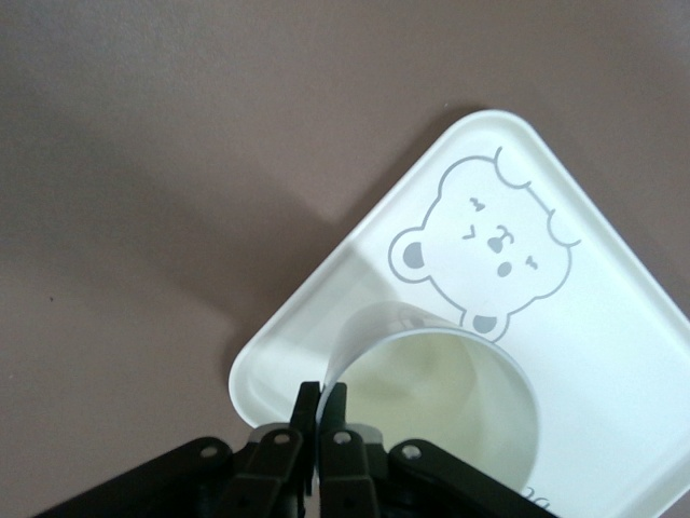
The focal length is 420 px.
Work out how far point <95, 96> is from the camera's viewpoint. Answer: 19.6 centimetres
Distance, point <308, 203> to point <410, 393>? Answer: 11.3 centimetres
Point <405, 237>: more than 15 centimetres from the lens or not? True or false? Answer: true
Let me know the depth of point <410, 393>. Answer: 21.7 centimetres
